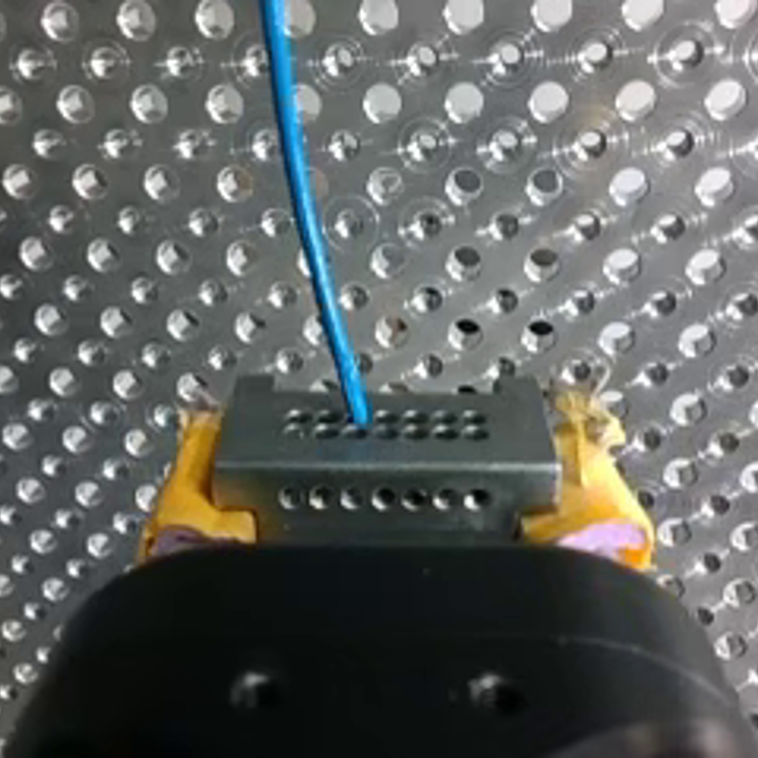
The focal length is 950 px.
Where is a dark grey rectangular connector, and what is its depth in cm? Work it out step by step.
Position in the image: (437, 472)
Edge pixels: (216, 459), (557, 459)
Apparent span = 557 - 216 = 341 px
Real span ≈ 4.4 cm
Depth = focal length · real span / apparent span = 950 · 4.4 / 341 = 12.3 cm
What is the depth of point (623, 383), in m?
0.249
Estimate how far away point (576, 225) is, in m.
0.233
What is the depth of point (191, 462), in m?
0.132
